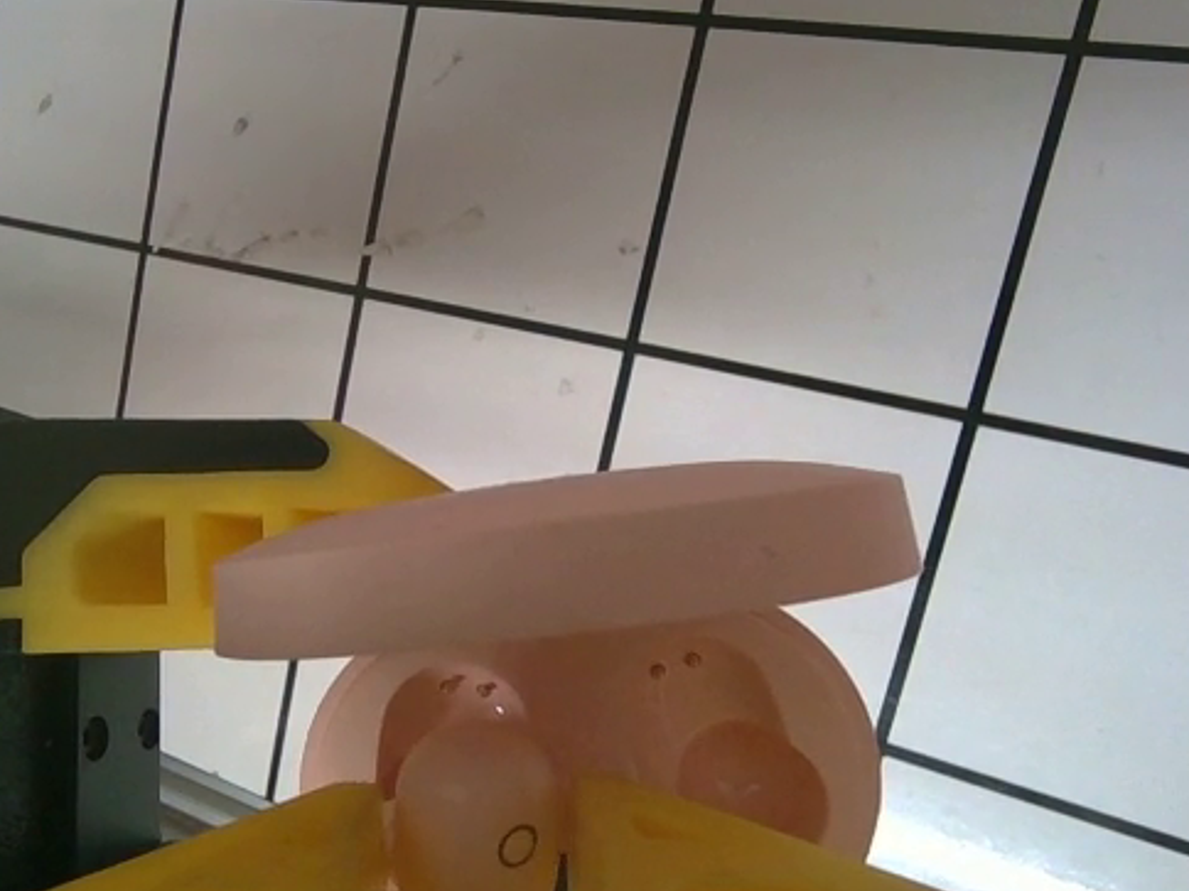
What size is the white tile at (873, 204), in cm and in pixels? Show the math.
True span ≈ 9.5 cm
Endpoints: (680, 162), (1014, 235)
Span in the image = sqrt((1014 - 680)^2 + (235 - 162)^2) = 342 px
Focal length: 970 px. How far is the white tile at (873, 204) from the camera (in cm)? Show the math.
Depth = focal length * true span / span in the image = 970 * 9.5 / 342 = 26.9 cm
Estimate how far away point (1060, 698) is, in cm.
26.6
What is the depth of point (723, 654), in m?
0.102
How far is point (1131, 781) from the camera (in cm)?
26.0
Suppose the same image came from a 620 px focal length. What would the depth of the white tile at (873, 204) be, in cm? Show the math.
Depth = focal length * true span / span in the image = 620 * 9.5 / 342 = 17.2 cm
